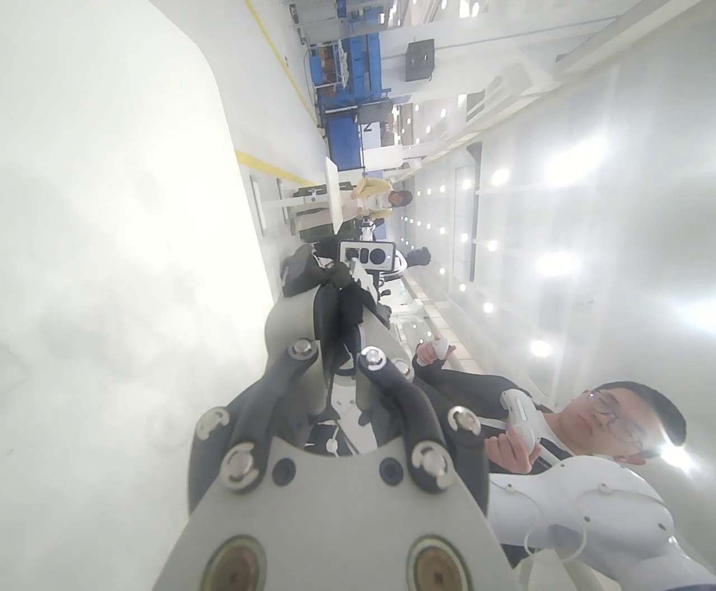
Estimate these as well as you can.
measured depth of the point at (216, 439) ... 68 mm
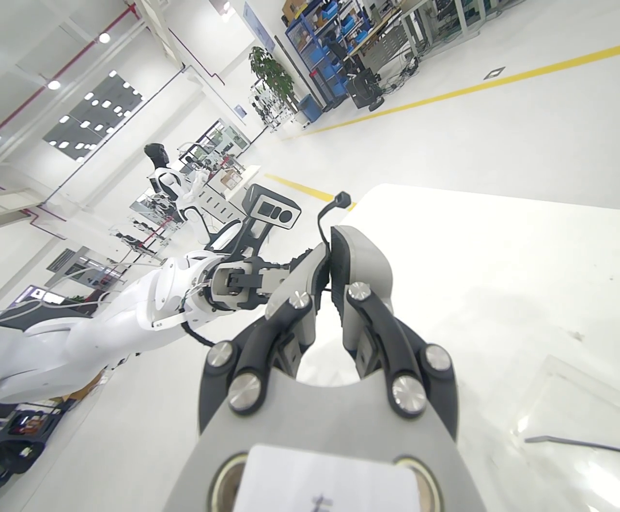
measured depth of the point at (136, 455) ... 1761 mm
